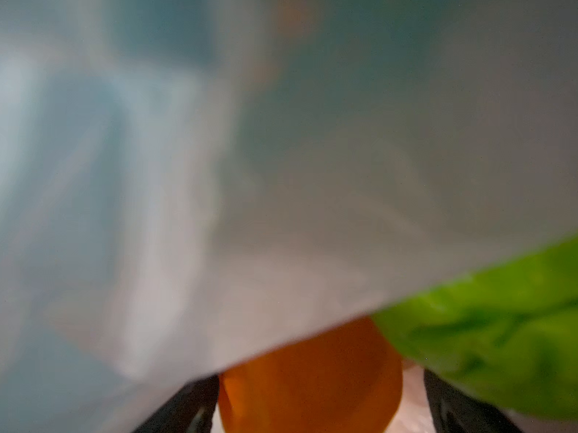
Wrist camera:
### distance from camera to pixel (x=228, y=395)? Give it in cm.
8.7 centimeters

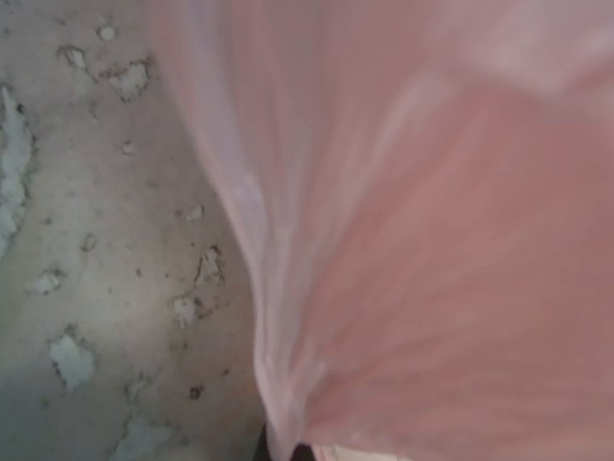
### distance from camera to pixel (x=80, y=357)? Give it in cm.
8.6 centimeters

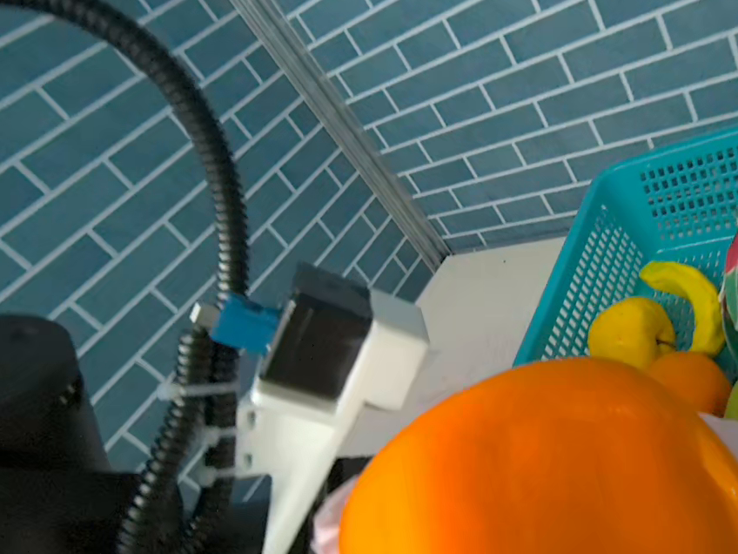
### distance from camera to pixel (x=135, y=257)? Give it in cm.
77.8 centimeters

